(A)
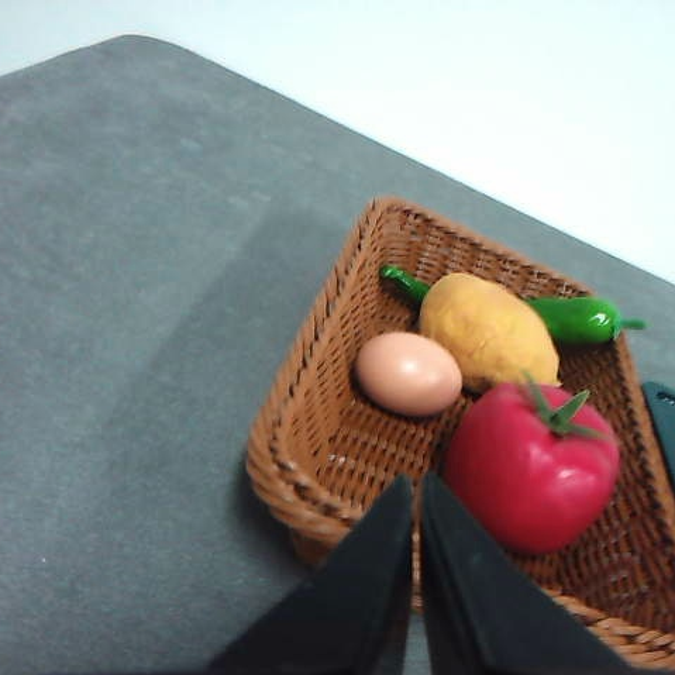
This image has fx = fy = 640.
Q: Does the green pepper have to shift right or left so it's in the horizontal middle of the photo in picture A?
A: left
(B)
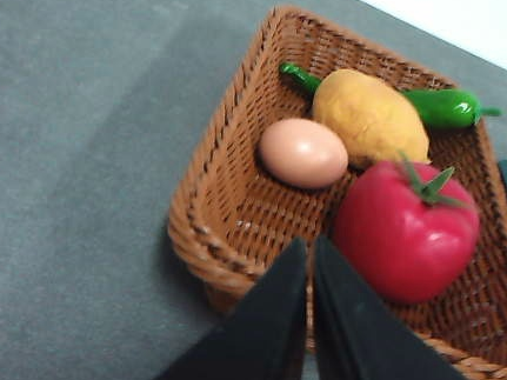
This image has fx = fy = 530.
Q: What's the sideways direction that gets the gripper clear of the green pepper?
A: left
